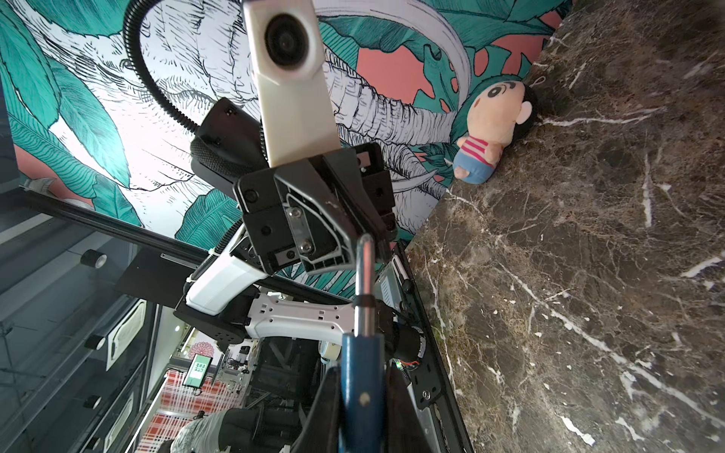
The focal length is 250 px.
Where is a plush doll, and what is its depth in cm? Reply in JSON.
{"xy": [502, 114], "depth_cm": 42.6}
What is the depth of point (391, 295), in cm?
68.9
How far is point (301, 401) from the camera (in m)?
2.022
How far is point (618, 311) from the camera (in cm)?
26.1
